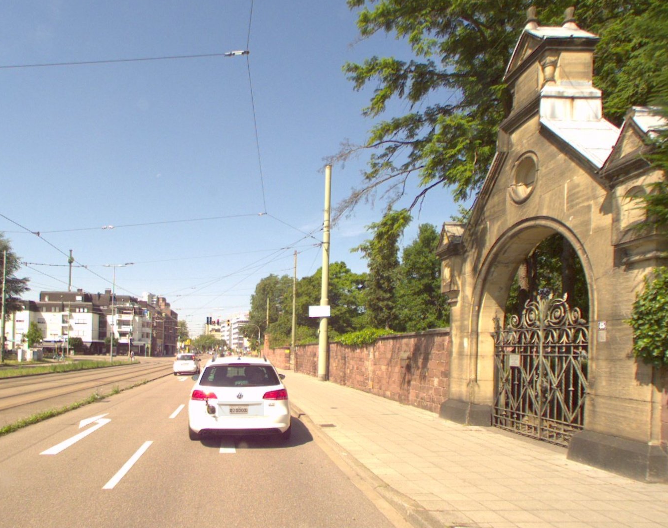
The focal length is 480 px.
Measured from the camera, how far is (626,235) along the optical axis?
6.98 meters

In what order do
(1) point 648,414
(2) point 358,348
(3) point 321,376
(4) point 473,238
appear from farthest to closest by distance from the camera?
(3) point 321,376 → (2) point 358,348 → (4) point 473,238 → (1) point 648,414

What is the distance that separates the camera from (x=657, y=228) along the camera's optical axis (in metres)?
6.11

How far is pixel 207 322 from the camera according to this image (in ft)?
203

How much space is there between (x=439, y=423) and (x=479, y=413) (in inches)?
45.5

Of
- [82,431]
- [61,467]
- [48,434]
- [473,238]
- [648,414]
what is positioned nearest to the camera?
[61,467]

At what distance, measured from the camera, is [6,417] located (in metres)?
9.07

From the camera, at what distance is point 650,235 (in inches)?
268

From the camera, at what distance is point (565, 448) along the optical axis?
712cm

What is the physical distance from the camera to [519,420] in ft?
35.7

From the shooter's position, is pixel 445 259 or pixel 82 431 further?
pixel 445 259

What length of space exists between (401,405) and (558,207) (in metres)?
6.57

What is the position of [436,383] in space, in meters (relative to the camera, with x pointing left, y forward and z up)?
(-2.27, 11.74, -2.80)

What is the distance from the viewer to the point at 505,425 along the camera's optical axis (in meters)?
9.48

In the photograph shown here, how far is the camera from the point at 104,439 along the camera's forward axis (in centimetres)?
727

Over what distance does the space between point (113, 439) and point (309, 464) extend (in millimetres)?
3807

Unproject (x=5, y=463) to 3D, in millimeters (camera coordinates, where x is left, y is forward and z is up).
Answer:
(4512, 5496, -2653)

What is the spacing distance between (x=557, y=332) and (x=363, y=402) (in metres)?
6.41

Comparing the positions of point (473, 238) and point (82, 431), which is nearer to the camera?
point (82, 431)

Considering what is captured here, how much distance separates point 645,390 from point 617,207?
2107 mm

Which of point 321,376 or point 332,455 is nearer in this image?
point 332,455

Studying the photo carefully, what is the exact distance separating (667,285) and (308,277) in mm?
60869

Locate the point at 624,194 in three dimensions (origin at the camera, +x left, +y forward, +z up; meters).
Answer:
(-3.42, 7.16, 0.75)
